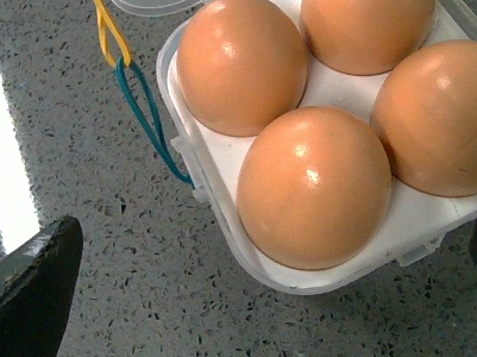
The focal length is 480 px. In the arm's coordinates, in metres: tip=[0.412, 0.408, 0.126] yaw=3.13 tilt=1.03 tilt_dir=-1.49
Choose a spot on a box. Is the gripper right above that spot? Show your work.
Box: pixel (422, 225)
Going straight down, the gripper lands at: (275, 263)
Gap right in the picture ~ 0.042 m
Gap up in the picture ~ 0.010 m
Picture right, in the arm's axes = (cos(yaw), sin(yaw)) = (cos(3.13), sin(3.13)) = (-1.000, 0.012)
Picture up, in the arm's axes = (-sin(yaw), cos(yaw)) = (-0.012, -1.000)
Move = gap right * picture right + gap up * picture up = 0.042 * (-1.000, 0.012) + 0.010 * (-0.012, -1.000) = (-0.042, -0.009) m
New position = tip + move = (0.412, 0.408) + (-0.042, -0.009) = (0.370, 0.399) m
Length of the move = sqrt((-0.042)**2 + (-0.009)**2) = 0.043 m
Lined up (within 0.02 m)? 0.043 >= 0.02, so no
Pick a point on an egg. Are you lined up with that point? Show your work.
Egg: pixel (314, 186)
Going straight down, the gripper lands at: (275, 263)
Gap right in the picture ~ 0.012 m
Gap up in the picture ~ 0.014 m
Picture right, in the arm's axes = (cos(yaw), sin(yaw)) = (cos(3.13), sin(3.13)) = (-1.000, 0.012)
Picture up, in the arm's axes = (-sin(yaw), cos(yaw)) = (-0.012, -1.000)
Move = gap right * picture right + gap up * picture up = 0.012 * (-1.000, 0.012) + 0.014 * (-0.012, -1.000) = (-0.012, -0.014) m
New position = tip + move = (0.412, 0.408) + (-0.012, -0.014) = (0.400, 0.394) m
Length of the move = sqrt((-0.012)**2 + (-0.014)**2) = 0.018 m
Lined up (within 0.02 m)? 0.018 < 0.02, so yes
